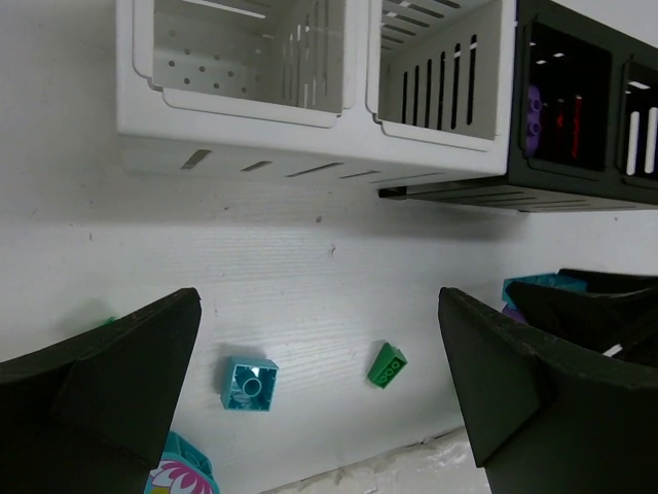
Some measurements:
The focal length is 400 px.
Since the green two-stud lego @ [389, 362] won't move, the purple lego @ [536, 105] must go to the left in the image to meet it.
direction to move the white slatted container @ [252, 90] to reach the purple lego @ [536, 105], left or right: right
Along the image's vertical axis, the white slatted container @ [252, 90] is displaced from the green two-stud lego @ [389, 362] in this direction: up.
